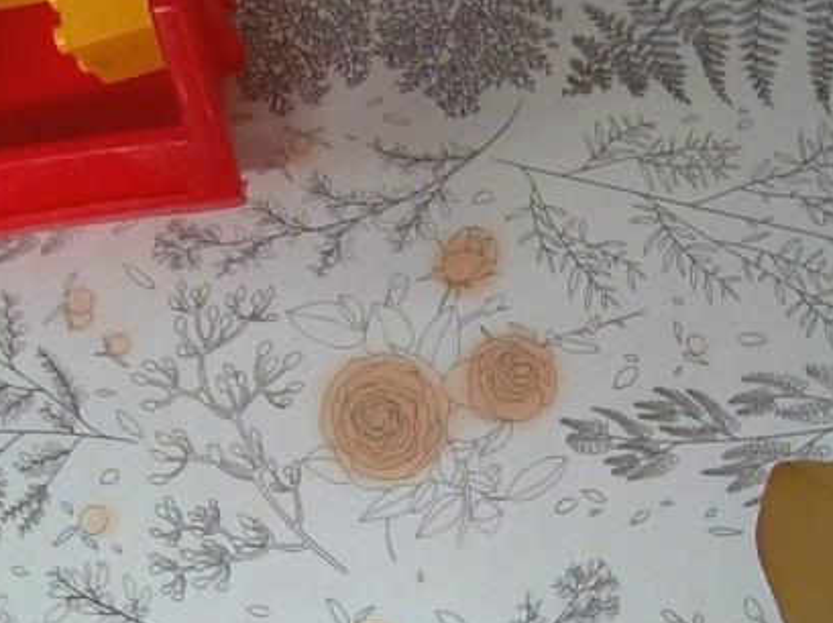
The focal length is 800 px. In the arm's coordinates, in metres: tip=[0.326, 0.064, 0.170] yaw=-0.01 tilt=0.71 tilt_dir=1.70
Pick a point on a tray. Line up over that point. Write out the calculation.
Tray: pixel (5, 178)
Spot straight below the gripper: (426, 455)
Offset right in the image ≈ -0.117 m
Offset up in the image ≈ 0.082 m
Image right, in the arm's axes = (cos(yaw), sin(yaw)) = (cos(-0.01), sin(-0.01)) = (1.000, -0.010)
Image up, in the arm's axes = (-sin(yaw), cos(yaw)) = (0.010, 1.000)
Move = offset right × image right + offset up × image up = -0.117 × (1.000, -0.010) + 0.082 × (0.010, 1.000) = (-0.116, 0.083) m
Goal = tip + move = (0.326, 0.064) + (-0.116, 0.083) = (0.210, 0.147) m
Length of the move = √((-0.116)² + 0.083²) = 0.143 m
Lined up to begin with (within 0.02 m)? 0.143 ≥ 0.02, so no
